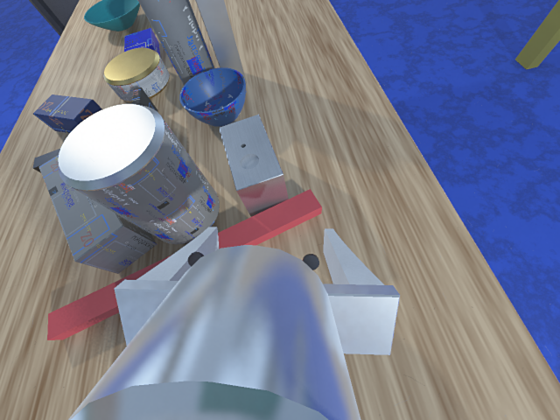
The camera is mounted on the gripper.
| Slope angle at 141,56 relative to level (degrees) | 0 |
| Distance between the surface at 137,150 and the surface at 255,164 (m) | 0.089 |
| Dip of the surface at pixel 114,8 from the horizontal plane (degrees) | 40 |
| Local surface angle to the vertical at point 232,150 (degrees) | 90 |
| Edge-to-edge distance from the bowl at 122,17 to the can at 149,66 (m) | 0.137 |
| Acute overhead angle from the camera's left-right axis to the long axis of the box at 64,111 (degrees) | 17 |
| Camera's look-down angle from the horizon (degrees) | 62 |
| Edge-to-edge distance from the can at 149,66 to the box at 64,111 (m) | 0.033 |
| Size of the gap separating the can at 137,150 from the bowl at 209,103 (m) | 0.072 |
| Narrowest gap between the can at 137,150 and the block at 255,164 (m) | 0.027 |
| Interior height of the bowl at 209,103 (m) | 0.032 |
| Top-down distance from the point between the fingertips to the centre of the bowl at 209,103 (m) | 0.227 |
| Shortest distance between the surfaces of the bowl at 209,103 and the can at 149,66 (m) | 0.077 |
